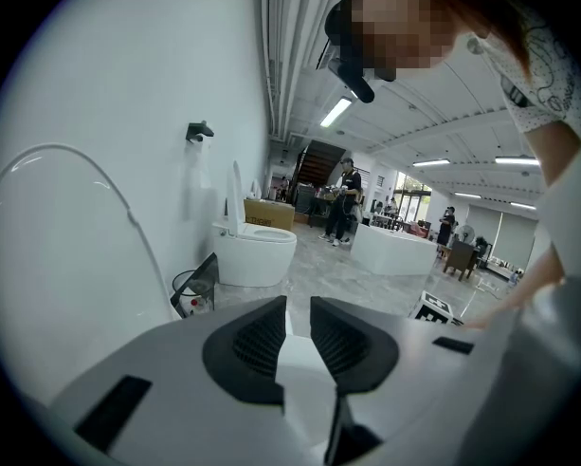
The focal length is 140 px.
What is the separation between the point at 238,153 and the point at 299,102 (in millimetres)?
2189

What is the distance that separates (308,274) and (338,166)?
4282mm

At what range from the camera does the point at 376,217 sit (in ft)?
14.576

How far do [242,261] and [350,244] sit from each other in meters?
2.622

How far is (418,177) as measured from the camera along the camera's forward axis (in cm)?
387.4

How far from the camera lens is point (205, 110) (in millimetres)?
677

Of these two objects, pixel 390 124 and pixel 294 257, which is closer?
pixel 294 257

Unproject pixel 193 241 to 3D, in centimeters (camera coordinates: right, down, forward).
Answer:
(-72.6, 6.7, 96.6)

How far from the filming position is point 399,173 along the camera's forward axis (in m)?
4.094

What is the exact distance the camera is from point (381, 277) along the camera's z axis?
1701 mm

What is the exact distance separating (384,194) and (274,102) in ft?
13.964

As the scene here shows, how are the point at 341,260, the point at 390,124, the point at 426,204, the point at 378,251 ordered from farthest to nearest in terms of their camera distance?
the point at 426,204 > the point at 390,124 > the point at 341,260 > the point at 378,251

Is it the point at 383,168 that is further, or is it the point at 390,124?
the point at 383,168

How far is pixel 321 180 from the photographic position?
479.7cm

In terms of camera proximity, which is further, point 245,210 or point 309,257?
point 309,257

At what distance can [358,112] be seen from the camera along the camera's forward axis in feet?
7.535

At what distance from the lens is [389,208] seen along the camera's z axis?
4339 millimetres

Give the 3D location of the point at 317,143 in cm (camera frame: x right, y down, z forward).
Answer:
(89.0, -304.0, 434.5)

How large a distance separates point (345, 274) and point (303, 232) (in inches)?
69.43

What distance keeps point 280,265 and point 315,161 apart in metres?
4.437

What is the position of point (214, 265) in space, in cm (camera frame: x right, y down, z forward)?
(-75.2, 32.2, 132.1)

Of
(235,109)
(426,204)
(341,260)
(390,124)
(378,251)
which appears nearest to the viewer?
(235,109)

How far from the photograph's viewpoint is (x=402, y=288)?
145.5cm
